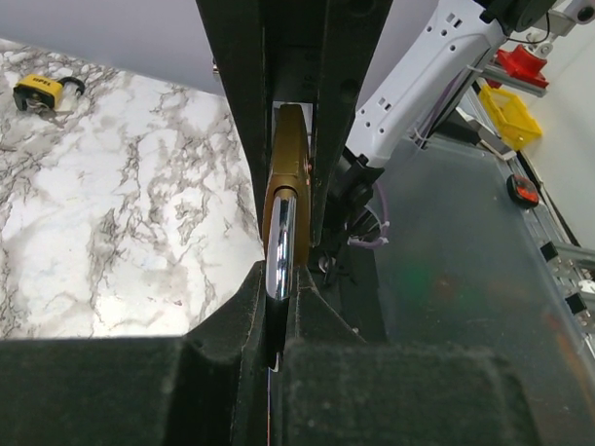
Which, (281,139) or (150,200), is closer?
(281,139)

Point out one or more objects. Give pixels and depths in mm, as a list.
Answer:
- small yellow padlock (41,91): 523 mm
- chrome shackle (281,240): 121 mm

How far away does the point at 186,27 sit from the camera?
2.100ft

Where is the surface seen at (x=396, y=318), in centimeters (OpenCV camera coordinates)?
(13.7, 13.2, 52.2)

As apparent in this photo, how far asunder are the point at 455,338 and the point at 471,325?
4.4cm

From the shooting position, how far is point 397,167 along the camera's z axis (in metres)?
0.74

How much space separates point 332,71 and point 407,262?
19.45 inches

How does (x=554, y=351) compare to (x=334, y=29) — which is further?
(x=554, y=351)

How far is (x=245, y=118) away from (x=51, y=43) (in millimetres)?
665

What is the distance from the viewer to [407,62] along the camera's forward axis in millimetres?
414

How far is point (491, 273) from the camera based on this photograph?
0.65 m

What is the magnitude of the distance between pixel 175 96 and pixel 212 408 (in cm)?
68.0

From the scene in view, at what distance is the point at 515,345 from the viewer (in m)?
0.57

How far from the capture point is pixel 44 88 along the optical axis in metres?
0.53

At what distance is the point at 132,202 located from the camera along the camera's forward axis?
498mm

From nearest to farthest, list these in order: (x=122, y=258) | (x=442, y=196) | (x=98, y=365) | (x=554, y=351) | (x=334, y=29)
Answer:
(x=98, y=365) < (x=334, y=29) < (x=122, y=258) < (x=554, y=351) < (x=442, y=196)

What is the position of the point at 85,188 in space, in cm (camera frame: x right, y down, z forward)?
(-27.2, -4.4, 48.6)

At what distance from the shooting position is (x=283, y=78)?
17.5cm
